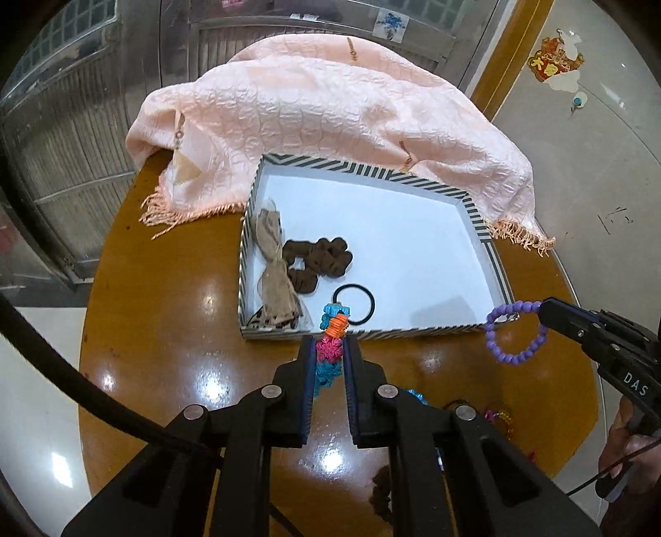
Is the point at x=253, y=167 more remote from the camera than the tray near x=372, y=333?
yes

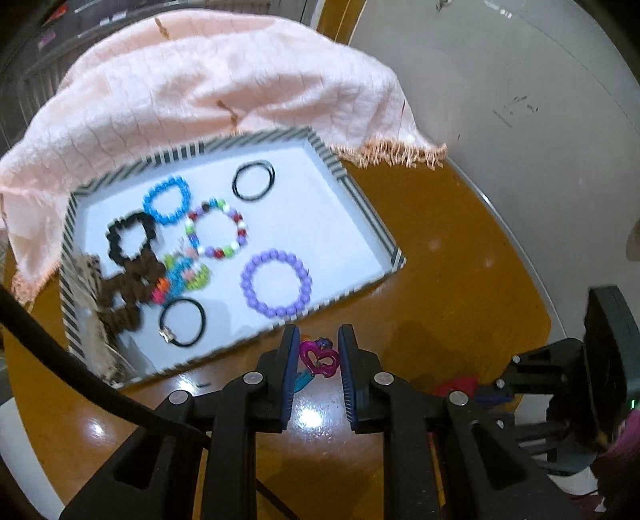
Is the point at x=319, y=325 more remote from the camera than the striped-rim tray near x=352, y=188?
no

